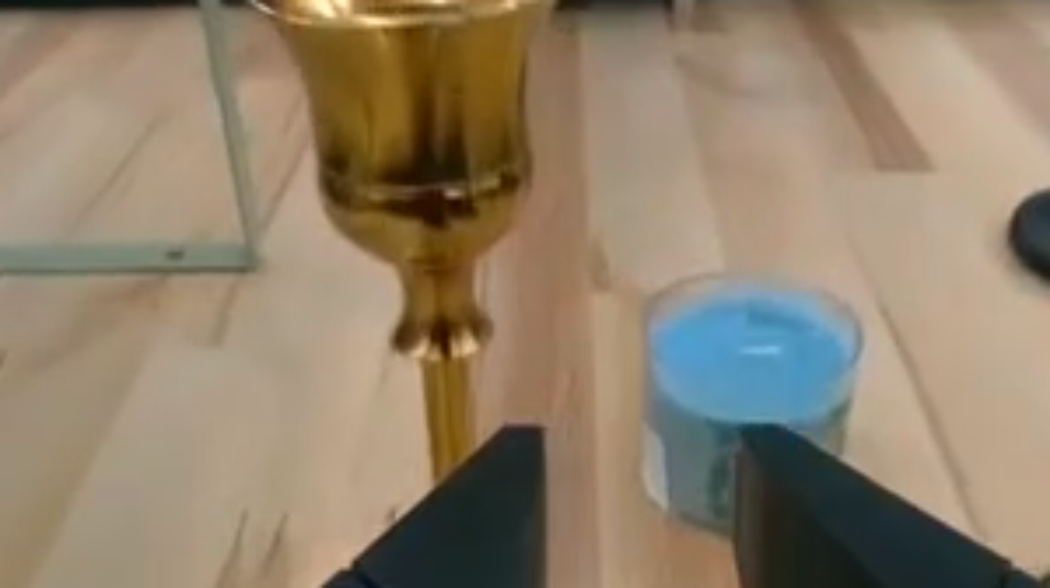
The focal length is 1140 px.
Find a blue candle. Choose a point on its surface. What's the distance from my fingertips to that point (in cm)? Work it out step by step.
Where the fingertips would meet: pixel (648, 487), depth ≈ 11.0 cm
Blue candle: pixel (750, 341), depth ≈ 26.9 cm
Ahead = object depth − fingertip depth = 26.9 − 11.0 = 15.9 cm
Right of the fingertips ≈ 3.9 cm
Down from the fingertips ≈ -0.7 cm
Straight-line distance = √(ahead² + right² + down²) = √(15.9² + 3.9² + (-0.7)²) = 16.4 cm
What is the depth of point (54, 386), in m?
0.33
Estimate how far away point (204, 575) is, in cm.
26.1
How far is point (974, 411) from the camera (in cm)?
30.4
